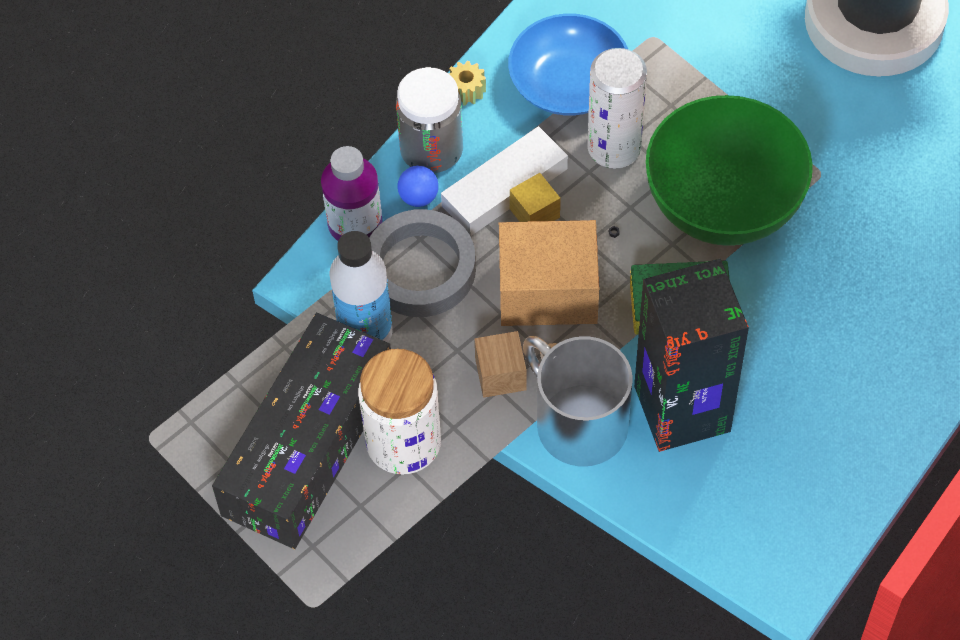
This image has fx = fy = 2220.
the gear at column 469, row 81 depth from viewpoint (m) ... 2.23
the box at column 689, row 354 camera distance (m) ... 1.88
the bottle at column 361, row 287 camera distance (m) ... 1.98
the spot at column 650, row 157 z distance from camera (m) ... 2.11
